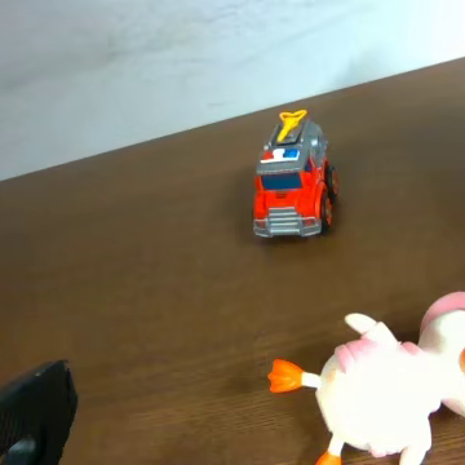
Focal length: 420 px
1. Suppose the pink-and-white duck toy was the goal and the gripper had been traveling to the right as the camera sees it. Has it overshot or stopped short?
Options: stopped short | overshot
stopped short
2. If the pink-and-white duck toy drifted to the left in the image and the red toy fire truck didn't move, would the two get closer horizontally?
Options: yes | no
yes
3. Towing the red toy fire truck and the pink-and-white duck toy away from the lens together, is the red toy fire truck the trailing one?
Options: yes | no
no
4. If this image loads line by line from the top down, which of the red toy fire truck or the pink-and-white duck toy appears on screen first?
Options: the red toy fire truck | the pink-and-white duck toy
the red toy fire truck
